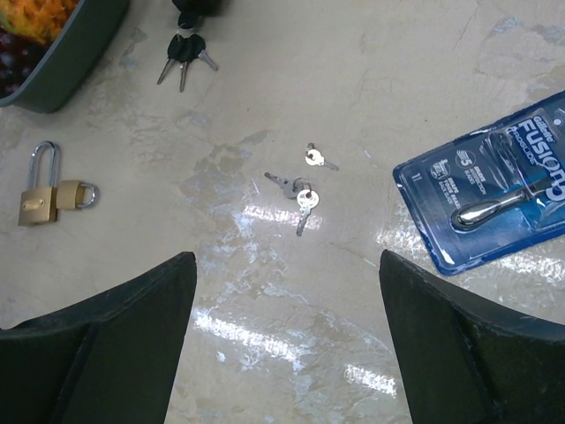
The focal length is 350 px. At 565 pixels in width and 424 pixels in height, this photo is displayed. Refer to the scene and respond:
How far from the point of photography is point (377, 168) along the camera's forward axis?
314 mm

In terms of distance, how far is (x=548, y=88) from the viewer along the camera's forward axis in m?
0.278

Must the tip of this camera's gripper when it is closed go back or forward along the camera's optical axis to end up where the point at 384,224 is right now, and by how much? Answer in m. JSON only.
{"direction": "forward", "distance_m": 0.154}

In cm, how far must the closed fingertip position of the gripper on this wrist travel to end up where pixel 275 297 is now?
18.5

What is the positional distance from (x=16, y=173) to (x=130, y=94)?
0.213 metres

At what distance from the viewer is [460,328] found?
7.9 cm

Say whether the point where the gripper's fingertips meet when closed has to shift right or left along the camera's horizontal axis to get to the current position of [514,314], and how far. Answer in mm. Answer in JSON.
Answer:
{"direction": "right", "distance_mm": 55}

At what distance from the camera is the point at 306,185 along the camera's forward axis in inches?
13.12

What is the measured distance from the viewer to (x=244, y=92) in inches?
14.93

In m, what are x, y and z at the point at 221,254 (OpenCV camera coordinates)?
(-0.069, 0.038, 0.353)

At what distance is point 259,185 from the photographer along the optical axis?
352mm

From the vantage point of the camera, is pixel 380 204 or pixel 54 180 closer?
pixel 380 204

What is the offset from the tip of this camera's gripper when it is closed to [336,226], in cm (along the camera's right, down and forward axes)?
(4.4, -1.0, 16.8)

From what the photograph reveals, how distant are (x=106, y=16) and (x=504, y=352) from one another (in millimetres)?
545

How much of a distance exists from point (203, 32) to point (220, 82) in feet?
0.255

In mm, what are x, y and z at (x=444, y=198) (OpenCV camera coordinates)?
(129, -16, 288)

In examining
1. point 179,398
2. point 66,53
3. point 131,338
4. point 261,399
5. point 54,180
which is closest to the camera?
point 131,338

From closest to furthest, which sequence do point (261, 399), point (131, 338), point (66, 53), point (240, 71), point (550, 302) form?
point (131, 338)
point (550, 302)
point (261, 399)
point (240, 71)
point (66, 53)

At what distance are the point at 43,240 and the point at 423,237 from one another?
0.457 m

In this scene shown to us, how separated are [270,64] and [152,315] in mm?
335

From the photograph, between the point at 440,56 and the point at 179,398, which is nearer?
the point at 440,56

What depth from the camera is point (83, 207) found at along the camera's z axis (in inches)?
16.71

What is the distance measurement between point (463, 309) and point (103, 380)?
0.085 metres

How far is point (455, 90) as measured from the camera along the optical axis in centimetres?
30.3

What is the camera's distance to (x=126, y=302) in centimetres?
8.9

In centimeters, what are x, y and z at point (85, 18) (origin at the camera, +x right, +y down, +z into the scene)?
(-24.8, -24.2, 41.6)

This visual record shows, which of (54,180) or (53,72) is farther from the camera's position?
(54,180)
